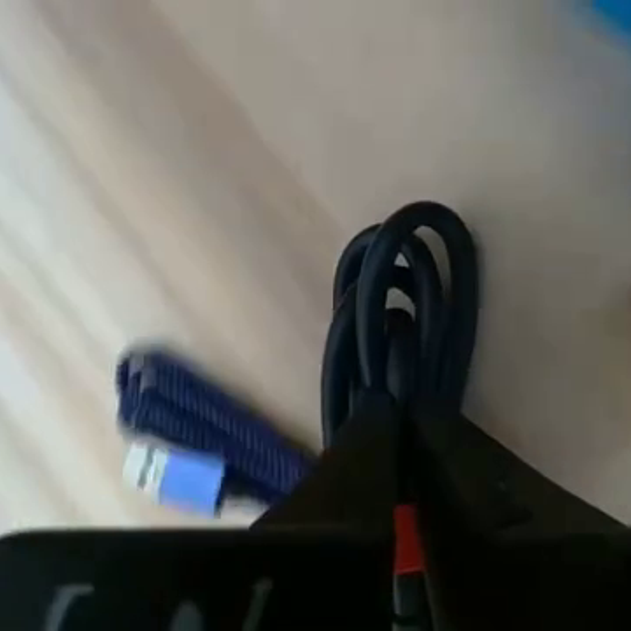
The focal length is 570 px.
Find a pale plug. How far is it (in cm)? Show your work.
Position in the image: (186, 460)
Endpoints: (167, 505), (179, 449)
Span in pixels = √((179 − 167)² + (505 − 449)²) = 57 px
Real span ≈ 1.6 cm
Distance = focal length × real span ÷ span in pixels = 570 × 1.6 ÷ 57 = 16.0 cm
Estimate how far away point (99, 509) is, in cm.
19.1
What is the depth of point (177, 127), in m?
0.150
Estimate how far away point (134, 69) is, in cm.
15.3
